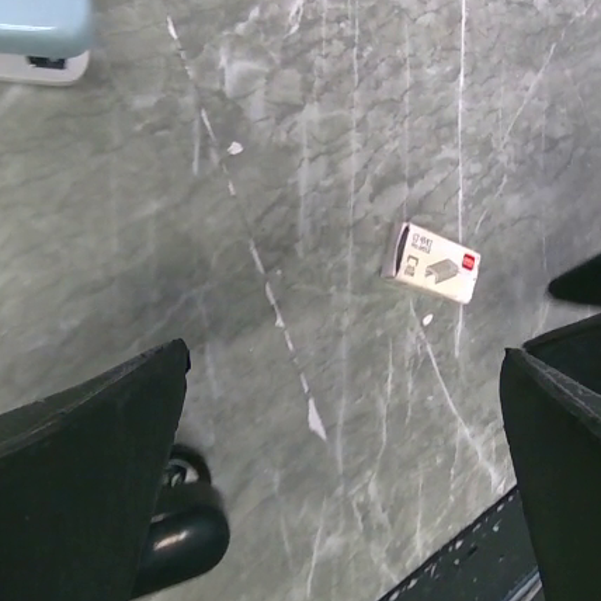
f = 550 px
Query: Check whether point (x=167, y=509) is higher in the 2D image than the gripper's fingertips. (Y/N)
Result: N
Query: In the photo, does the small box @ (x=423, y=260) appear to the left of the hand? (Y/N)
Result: N
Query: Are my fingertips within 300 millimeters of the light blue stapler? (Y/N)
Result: Y
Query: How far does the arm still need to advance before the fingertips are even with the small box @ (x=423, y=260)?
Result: about 120 millimeters
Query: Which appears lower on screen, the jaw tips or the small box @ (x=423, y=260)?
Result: the jaw tips
